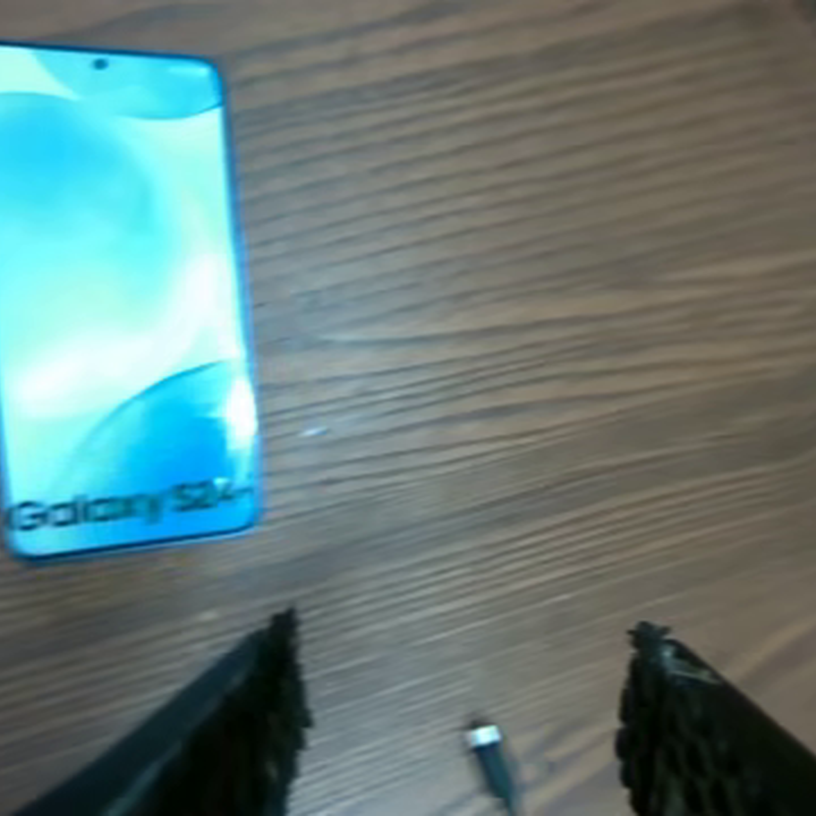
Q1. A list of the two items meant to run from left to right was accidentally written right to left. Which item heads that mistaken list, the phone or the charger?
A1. the charger

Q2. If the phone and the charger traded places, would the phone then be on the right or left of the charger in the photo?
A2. right

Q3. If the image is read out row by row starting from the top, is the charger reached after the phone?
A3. yes

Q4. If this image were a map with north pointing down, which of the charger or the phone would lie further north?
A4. the charger

